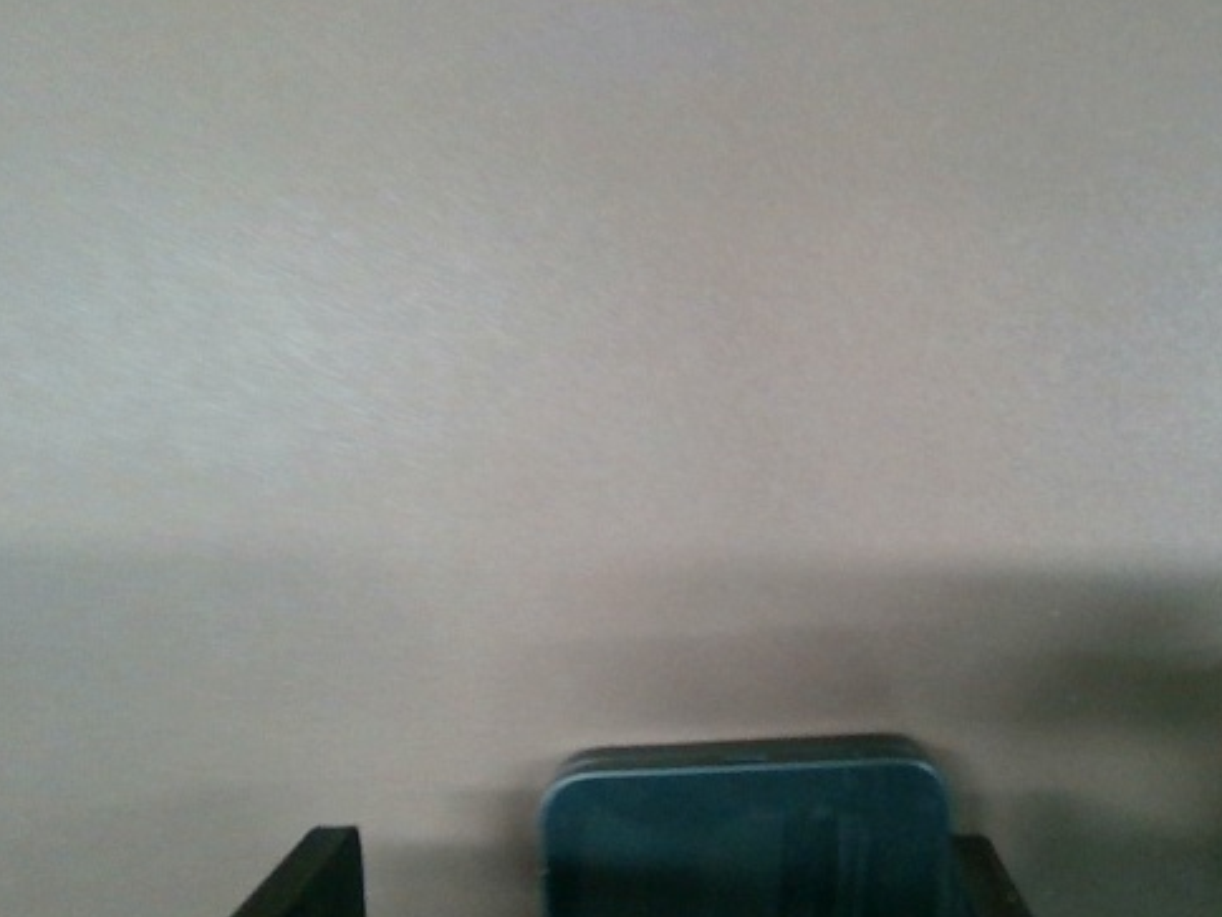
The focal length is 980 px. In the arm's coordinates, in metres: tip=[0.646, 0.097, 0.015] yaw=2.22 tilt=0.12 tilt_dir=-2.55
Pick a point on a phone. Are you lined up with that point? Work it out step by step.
Phone: pixel (743, 903)
Spot straight below the gripper: (661, 841)
Offset right in the picture ≈ 0.014 m
Offset up in the picture ≈ -0.011 m
Picture right, in the arm's axes = (cos(yaw), sin(yaw)) = (cos(2.22), sin(2.22)) = (-0.605, 0.797)
Picture up, in the arm's axes = (-sin(yaw), cos(yaw)) = (-0.797, -0.605)
Move = offset right · picture right + offset up · picture up = 0.014 · (-0.605, 0.797) + (-0.011) · (-0.797, -0.605) = (0.000, 0.018) m
New position = tip + move = (0.646, 0.097) + (0.000, 0.018) = (0.646, 0.115) m
Distance to move = √(0.000² + 0.018²) = 0.018 m
Lined up (within 0.02 m)? 0.018 < 0.02, so yes
